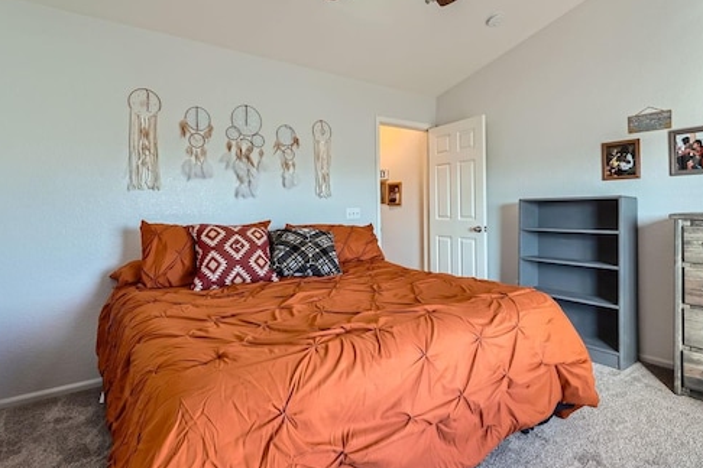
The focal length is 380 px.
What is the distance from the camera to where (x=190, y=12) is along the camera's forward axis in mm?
2459

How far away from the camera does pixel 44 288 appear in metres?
2.37

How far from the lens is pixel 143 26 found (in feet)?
8.30

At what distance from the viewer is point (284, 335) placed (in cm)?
137

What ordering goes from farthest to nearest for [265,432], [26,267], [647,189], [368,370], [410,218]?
[410,218]
[647,189]
[26,267]
[368,370]
[265,432]

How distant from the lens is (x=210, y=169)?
2.84 meters

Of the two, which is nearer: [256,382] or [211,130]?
[256,382]

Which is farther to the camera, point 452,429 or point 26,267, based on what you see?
point 26,267

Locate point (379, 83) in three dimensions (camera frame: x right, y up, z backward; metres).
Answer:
(0.28, 1.51, -3.67)

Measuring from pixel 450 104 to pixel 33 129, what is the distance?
3.57 metres

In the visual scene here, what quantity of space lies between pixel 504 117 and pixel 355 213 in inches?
67.2

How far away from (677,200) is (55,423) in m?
4.09

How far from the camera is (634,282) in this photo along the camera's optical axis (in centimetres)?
281

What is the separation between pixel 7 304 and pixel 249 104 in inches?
79.4

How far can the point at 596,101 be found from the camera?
2.96 metres

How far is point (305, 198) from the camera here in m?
3.32

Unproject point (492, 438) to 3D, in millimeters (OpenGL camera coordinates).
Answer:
(549, -789, -1527)

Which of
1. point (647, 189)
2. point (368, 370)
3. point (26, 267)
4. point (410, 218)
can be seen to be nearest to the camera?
point (368, 370)

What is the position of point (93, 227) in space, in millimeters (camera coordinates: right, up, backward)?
(-1674, 51, -2473)

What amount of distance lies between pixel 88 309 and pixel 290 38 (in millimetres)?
2377

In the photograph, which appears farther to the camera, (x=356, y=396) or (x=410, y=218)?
(x=410, y=218)

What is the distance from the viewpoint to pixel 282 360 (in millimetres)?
1129

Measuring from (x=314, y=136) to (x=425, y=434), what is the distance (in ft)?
8.55
